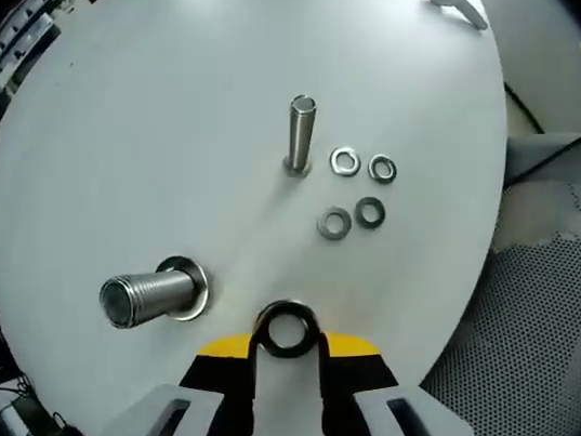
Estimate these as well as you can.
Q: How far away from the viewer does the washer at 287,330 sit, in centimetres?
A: 12 centimetres
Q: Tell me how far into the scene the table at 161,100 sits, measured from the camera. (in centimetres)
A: 15 centimetres
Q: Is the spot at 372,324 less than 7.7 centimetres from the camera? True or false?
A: False
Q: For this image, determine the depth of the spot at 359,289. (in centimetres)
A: 13 centimetres
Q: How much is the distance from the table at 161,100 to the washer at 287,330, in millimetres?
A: 195 millimetres
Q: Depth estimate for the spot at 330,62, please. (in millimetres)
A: 155 millimetres
